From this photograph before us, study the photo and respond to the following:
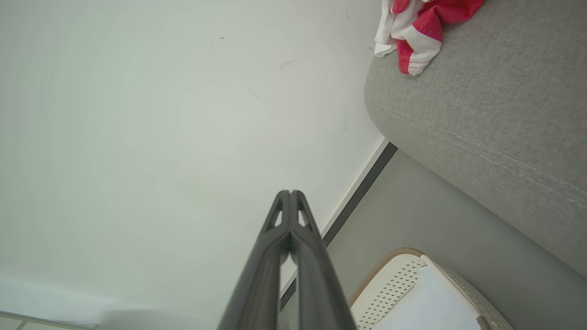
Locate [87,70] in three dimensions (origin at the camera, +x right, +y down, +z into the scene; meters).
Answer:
(-0.489, -0.268, 0.508)

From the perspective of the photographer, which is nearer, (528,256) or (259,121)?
(528,256)

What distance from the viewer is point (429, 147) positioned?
254 mm

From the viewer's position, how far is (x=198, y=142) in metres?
0.626

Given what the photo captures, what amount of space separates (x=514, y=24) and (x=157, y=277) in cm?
108.1

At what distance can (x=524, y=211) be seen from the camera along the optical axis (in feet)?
0.547

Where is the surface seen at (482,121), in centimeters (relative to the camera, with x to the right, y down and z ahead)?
(15.6, -5.0, 17.6)

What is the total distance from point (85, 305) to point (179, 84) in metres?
0.988

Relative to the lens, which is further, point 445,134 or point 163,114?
point 163,114

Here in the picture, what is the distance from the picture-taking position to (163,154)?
24.78 inches

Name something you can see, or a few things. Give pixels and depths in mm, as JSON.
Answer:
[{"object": "grey seat", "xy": [481, 114], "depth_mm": 177}]

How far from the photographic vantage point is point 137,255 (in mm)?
782

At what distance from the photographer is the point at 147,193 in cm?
67.8

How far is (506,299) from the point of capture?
36.4 cm

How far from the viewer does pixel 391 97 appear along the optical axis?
0.304 m

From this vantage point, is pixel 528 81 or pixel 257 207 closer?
pixel 528 81

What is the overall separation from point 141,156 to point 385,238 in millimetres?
741

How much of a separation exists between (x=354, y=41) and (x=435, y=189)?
42.9 centimetres
